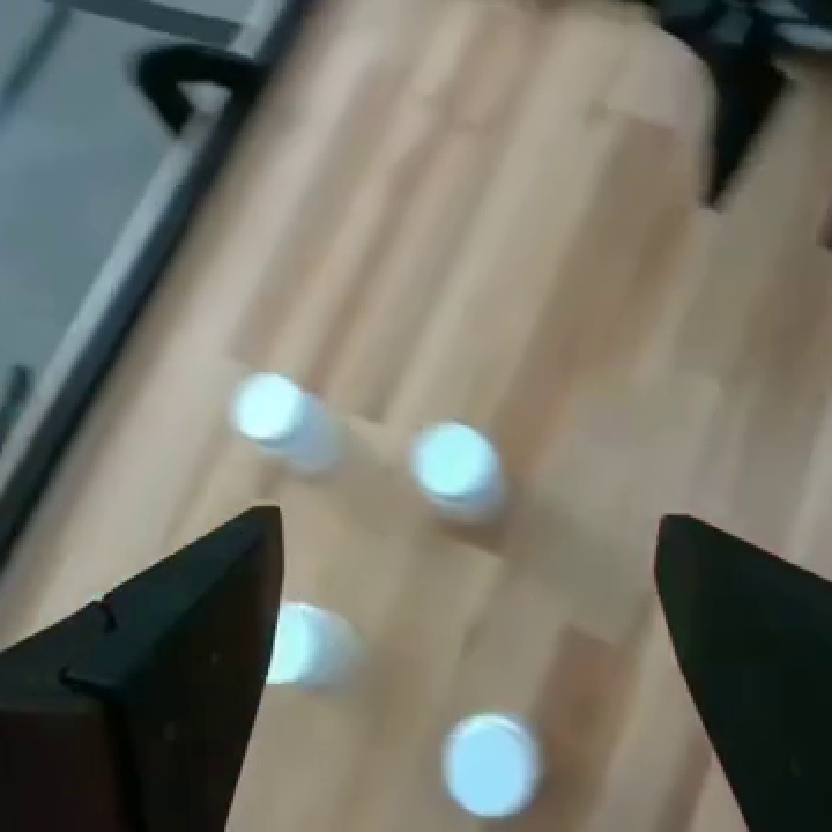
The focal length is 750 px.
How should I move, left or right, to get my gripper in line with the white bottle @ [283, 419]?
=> left
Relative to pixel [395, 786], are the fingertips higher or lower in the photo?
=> higher
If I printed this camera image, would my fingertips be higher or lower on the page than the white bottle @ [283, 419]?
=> lower
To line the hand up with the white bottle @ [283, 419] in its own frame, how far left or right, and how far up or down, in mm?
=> 77 millimetres to the left, 71 millimetres down
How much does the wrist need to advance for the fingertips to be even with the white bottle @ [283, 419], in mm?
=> approx. 257 millimetres
